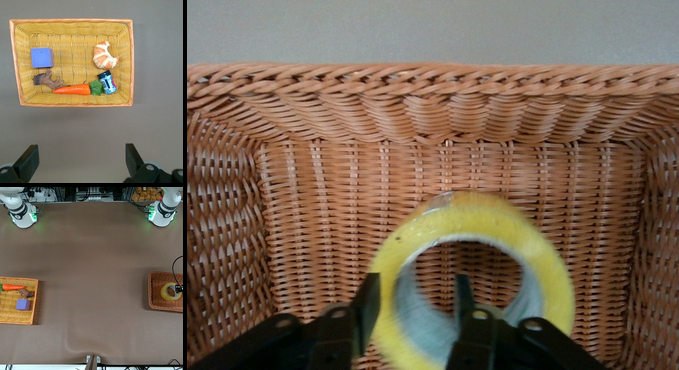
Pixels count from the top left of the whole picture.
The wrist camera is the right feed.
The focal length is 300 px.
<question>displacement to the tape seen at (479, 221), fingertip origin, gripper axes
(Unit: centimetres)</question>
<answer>3.3 centimeters to the right, 4.7 centimeters up, 0.8 centimeters back</answer>
